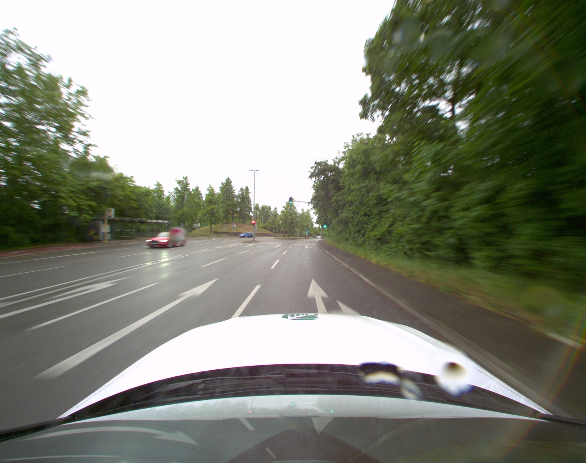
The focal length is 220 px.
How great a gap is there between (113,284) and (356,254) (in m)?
11.6

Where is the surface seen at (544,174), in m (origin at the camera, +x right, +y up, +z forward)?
(4.67, 1.05, 4.15)

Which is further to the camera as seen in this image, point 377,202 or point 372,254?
point 377,202

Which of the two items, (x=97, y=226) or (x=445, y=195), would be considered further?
(x=97, y=226)

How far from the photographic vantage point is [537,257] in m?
4.32

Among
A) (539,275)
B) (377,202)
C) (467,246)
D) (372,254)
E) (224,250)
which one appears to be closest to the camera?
(539,275)

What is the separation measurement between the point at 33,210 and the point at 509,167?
2854 centimetres

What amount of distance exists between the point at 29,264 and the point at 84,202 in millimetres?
12837

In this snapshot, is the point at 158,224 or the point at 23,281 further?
the point at 158,224

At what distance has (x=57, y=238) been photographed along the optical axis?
65.4 feet

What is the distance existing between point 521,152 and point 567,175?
1643 mm

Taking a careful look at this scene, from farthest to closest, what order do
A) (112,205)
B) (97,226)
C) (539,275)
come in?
(112,205)
(97,226)
(539,275)

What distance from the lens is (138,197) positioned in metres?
27.4

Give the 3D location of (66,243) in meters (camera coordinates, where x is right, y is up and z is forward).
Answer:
(-21.41, -1.24, 20.38)

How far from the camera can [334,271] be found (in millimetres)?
8614

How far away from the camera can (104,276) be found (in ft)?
24.3

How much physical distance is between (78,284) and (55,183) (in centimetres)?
1908

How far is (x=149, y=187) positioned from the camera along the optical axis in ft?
122

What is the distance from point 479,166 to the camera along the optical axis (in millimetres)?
6539

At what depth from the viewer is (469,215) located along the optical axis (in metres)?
5.13

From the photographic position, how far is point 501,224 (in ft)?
19.4

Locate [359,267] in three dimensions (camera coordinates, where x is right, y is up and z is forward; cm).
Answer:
(243, -144, 853)

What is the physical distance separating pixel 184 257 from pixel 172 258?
1.93 ft
